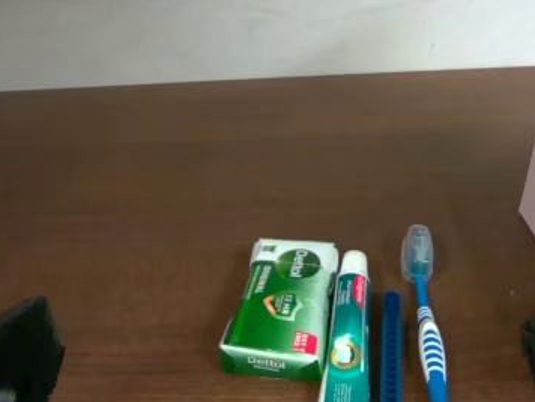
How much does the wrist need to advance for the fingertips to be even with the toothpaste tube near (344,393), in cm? That'd be 10 centimetres.
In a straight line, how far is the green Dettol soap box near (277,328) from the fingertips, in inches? roughly 7 inches
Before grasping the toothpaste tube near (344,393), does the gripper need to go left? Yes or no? No.
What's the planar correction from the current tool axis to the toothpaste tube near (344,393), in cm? The in-plane displacement from the gripper axis to the toothpaste tube near (344,393) amounts to 2 centimetres to the right and 15 centimetres down.
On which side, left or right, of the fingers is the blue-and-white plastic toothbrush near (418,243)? Right.
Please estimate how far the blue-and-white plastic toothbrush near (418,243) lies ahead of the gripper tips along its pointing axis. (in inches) Around 8 inches to go.
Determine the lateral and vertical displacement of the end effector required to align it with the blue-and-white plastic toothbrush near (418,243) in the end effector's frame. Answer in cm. Move 8 centimetres to the right and 13 centimetres down.
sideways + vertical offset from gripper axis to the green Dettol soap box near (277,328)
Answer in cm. The in-plane displacement from the gripper axis to the green Dettol soap box near (277,328) amounts to 1 centimetre to the left and 13 centimetres down.
